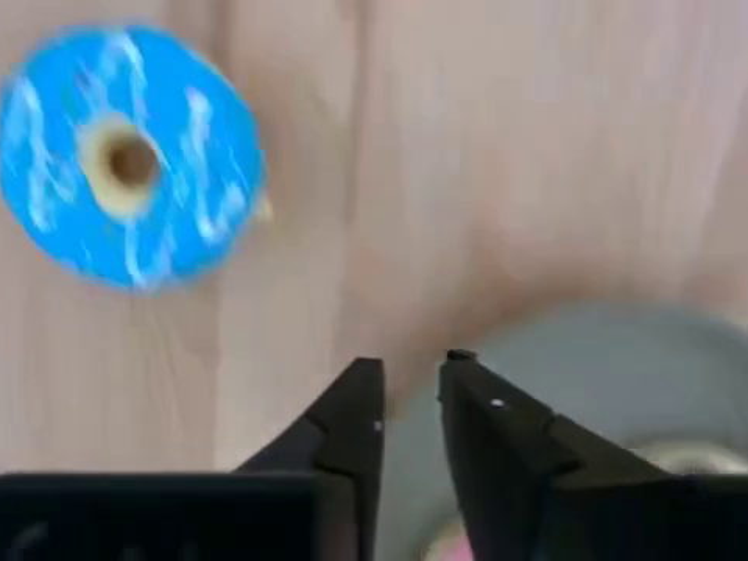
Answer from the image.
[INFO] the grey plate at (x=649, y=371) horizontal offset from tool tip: Right 12 centimeters
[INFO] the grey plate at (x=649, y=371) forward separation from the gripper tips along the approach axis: 10 centimeters
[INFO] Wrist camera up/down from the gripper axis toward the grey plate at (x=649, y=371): Down
